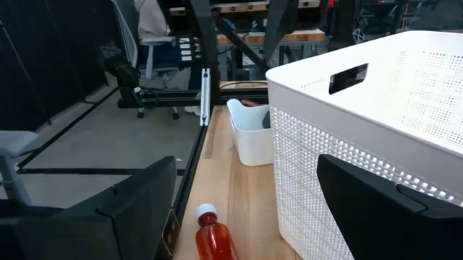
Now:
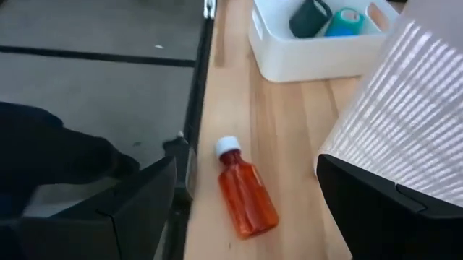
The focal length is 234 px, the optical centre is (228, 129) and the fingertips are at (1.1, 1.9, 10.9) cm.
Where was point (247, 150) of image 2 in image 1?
[224, 217]
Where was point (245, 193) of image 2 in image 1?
[216, 248]
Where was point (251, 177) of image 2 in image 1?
[222, 235]
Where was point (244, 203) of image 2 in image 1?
[214, 255]
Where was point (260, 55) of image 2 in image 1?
[237, 146]
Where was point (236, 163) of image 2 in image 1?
[211, 224]
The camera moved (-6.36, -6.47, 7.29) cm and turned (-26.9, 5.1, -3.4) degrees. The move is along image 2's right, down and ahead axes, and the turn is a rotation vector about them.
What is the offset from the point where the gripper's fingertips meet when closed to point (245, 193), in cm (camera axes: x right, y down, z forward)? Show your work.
Same point in image 1: (216, 248)
Lens distortion: small
Corrected for the turn = (216, 248) rotated by (26.9, -5.1, 3.4) degrees = (194, 128)
Shift in y = 128 - 193 = -65 px
Pixels from centre = 128 - 129 = -1 px
Depth = (focal length · move down - pixels from centre · move ahead) / shift = (234 · (-6.47) - (-1) · 7.29) / (-65) = (-1513.98 - (-7.29)) / (-65) = -1506.69 / (-65) = 23.2 cm
Right of the camera = (x - centre x) · depth / focal length = (245 - 228) · 23.2 / 234 = 1.7 cm
Down from the camera = (y - centre y) · depth / focal length = (193 - 129) · 23.2 / 234 = 6.3 cm
From the fingertips = (right, down, depth) - fingertips = (1.7, 6.3, 23.2) - (1.1, 1.9, 10.9) = (0.6, 4.4, 12.3) cm
Would the fingertips close on that exact spot? no
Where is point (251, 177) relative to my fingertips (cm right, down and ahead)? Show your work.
Same point in image 1: (222, 235)
Lens distortion: small
Corrected for the turn = (222, 235) rotated by (26.9, -5.1, 3.4) degrees = (200, 118)
Shift in y = 118 - 177 = -59 px
Pixels from centre = 118 - 129 = -11 px
Depth = (focal length · move down - pixels from centre · move ahead) / shift = (234 · (-6.47) - (-11) · 7.29) / (-59) = (-1513.98 - (-80.19)) / (-59) = -1433.79 / (-59) = 24.3 cm
Right of the camera = (x - centre x) · depth / focal length = (251 - 228) · 24.3 / 234 = 2.4 cm
Down from the camera = (y - centre y) · depth / focal length = (177 - 129) · 24.3 / 234 = 5.0 cm
From the fingertips = (right, down, depth) - fingertips = (2.4, 5.0, 24.3) - (1.1, 1.9, 10.9) = (1.3, 3.1, 13.4) cm
Would the fingertips close on that exact spot? no
